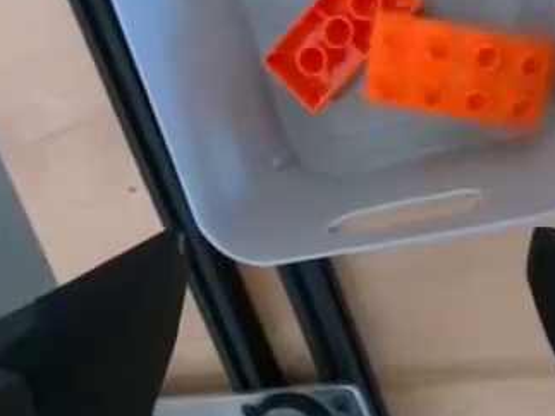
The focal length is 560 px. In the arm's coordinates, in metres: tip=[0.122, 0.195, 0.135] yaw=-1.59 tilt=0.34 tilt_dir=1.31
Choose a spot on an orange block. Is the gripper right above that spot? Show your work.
Orange block: at (457, 71)
Where the gripper would land: (450, 118)
Gap right in the picture ≈ 0.006 m
Gap up in the picture ≈ 0.024 m
Picture right, in the arm's axes = (cos(yaw), sin(yaw)) = (cos(-1.59), sin(-1.59)) = (-0.019, -1.000)
Picture up, in the arm's axes = (-sin(yaw), cos(yaw)) = (1.000, -0.019)
Move = gap right × picture right + gap up × picture up = 0.006 × (-0.019, -1.000) + 0.024 × (1.000, -0.019) = (0.024, -0.006) m
New position = tip + move = (0.122, 0.195) + (0.024, -0.006) = (0.146, 0.189) m
Length of the move = √(0.024² + (-0.006)²) = 0.025 m
Lined up (within 0.02 m)? 0.025 ≥ 0.02, so no
